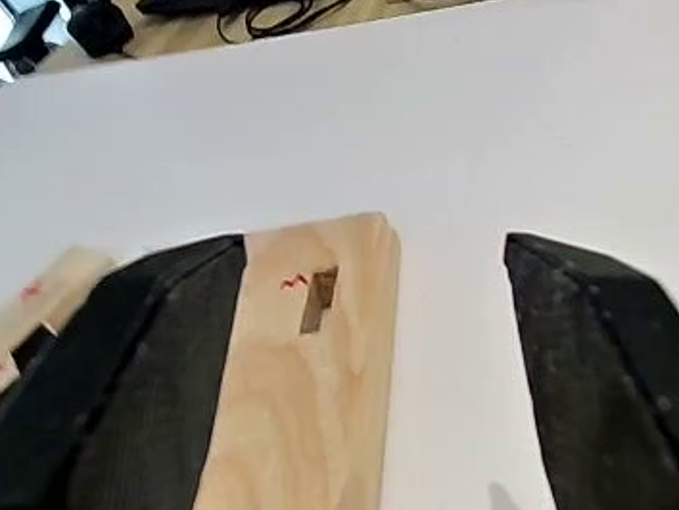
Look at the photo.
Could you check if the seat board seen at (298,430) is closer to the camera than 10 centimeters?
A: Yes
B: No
B

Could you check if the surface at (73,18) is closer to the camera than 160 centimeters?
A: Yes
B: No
A

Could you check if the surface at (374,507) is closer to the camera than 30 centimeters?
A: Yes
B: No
A

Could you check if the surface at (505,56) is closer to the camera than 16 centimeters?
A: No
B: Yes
A

